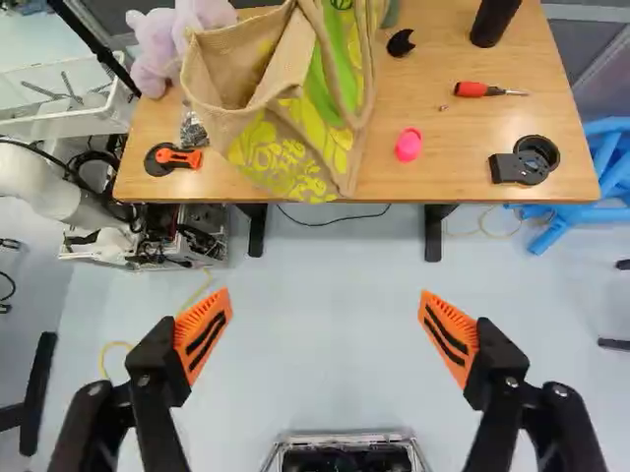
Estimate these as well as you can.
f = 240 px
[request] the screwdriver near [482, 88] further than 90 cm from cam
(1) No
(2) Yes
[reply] (1) No
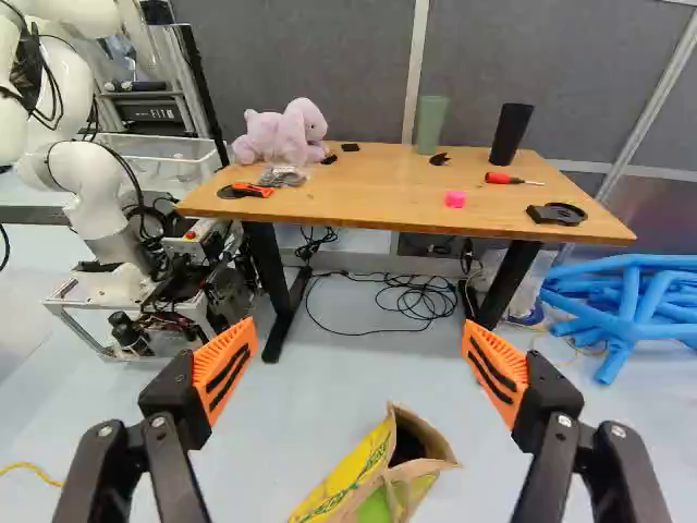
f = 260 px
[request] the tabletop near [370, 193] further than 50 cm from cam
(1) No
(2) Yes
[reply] (2) Yes
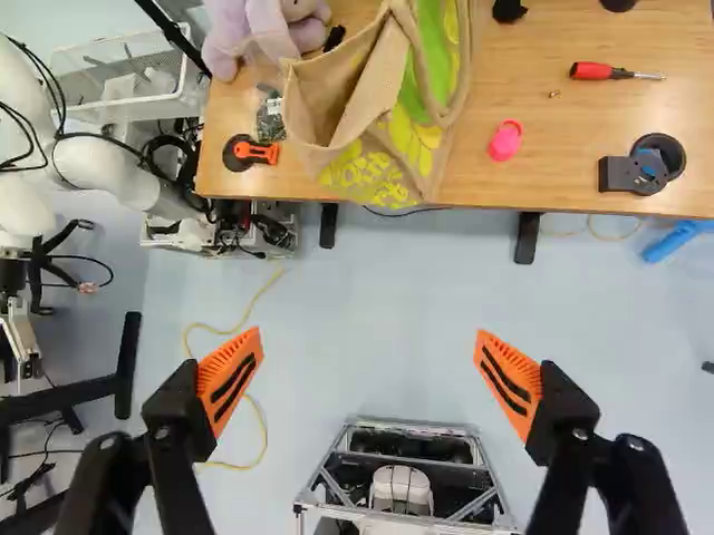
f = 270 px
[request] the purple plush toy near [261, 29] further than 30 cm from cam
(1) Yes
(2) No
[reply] (1) Yes
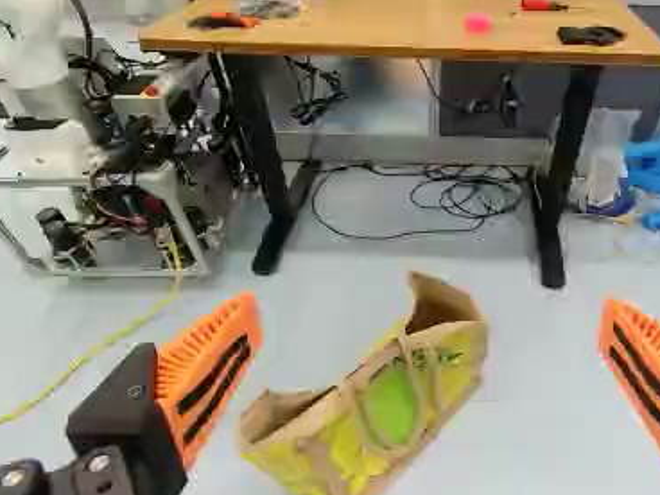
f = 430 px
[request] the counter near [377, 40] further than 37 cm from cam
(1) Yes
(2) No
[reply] (1) Yes
